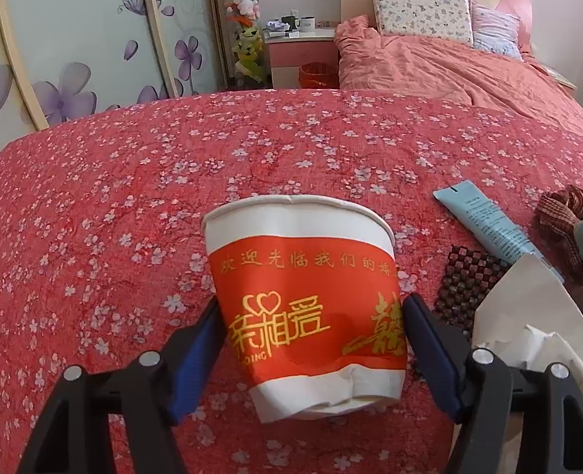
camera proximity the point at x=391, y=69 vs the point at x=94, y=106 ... point at x=94, y=106
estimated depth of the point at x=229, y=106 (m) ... 0.287
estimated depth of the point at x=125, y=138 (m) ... 0.274
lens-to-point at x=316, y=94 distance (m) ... 0.290
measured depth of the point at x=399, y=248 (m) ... 0.158
